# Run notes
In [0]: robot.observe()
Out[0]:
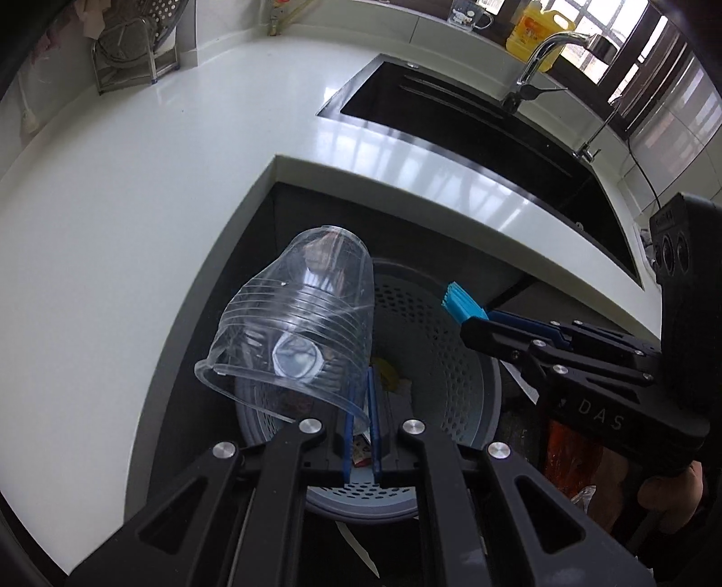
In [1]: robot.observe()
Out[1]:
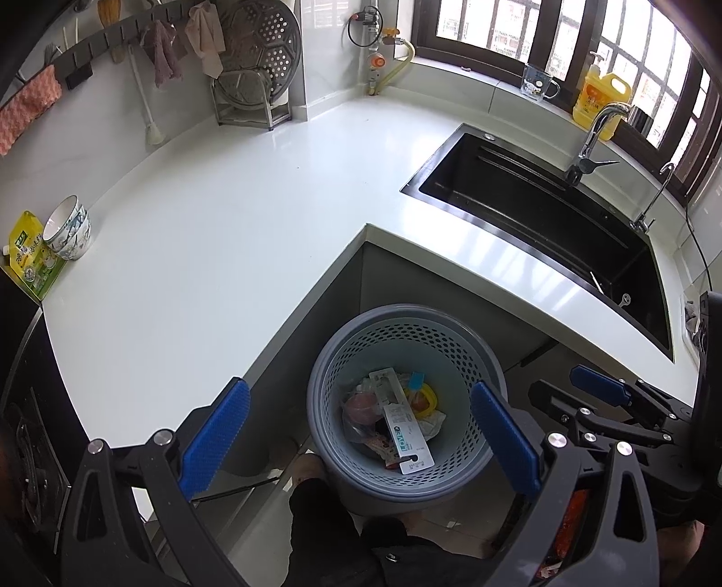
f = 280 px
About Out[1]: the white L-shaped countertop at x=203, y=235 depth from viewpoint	36 centimeters.
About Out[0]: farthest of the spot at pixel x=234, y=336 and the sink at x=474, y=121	The sink at x=474, y=121.
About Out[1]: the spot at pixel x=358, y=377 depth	53 centimeters.
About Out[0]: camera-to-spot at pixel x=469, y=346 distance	15 centimeters.
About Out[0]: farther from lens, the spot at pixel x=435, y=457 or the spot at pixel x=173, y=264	The spot at pixel x=173, y=264.
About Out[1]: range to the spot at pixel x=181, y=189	43 centimeters.
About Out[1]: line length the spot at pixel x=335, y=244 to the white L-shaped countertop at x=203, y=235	21 centimeters.
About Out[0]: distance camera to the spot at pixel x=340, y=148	25 centimeters.
